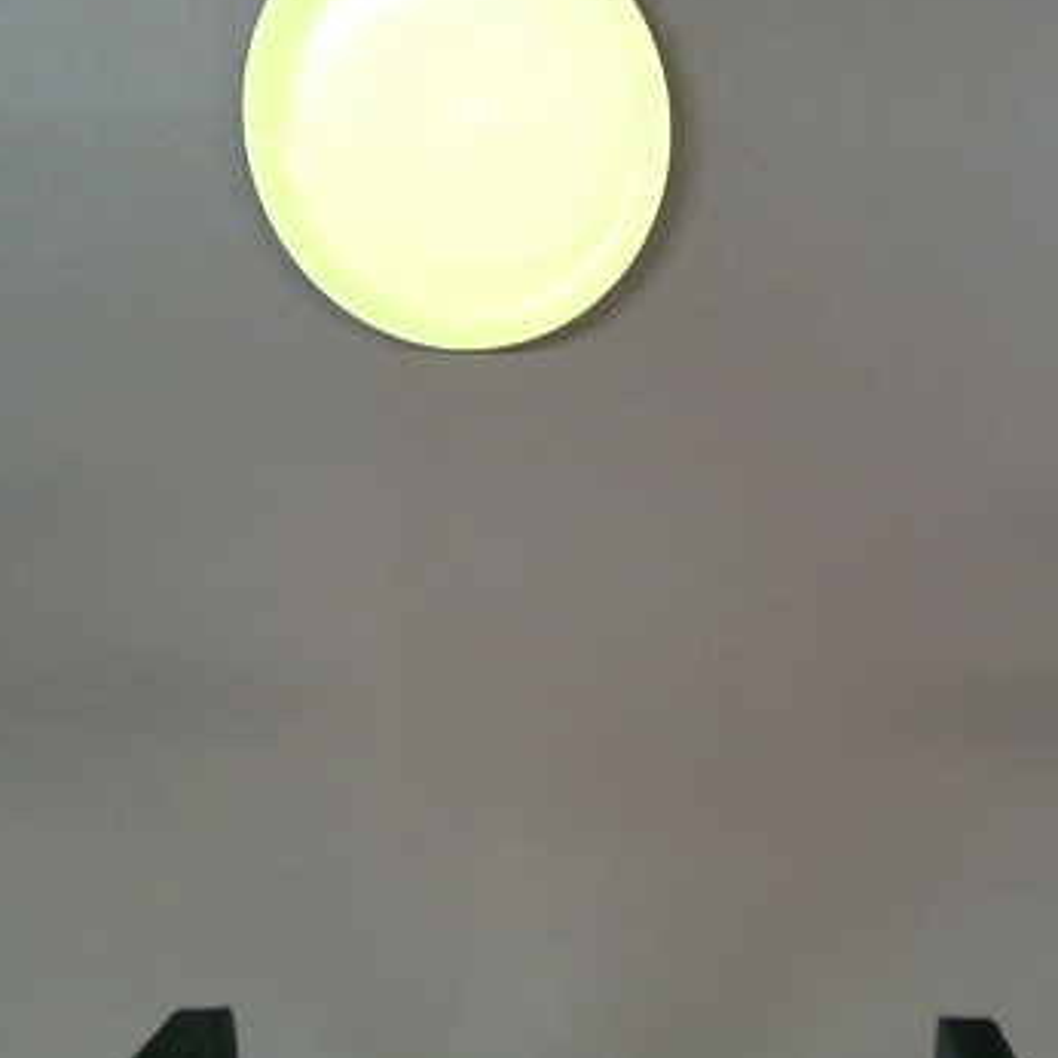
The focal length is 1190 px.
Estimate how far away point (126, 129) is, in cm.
52.5
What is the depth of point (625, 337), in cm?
54.9
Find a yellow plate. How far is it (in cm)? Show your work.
Location: (457, 93)
Opposite edges: (246, 119), (668, 119)
Apparent size = 668 − 246 = 422 px
Physical size ≈ 18.3 cm
Depth = focal length × physical size / apparent size = 1190 × 18.3 / 422 = 51.6 cm
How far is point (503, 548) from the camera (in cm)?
58.5
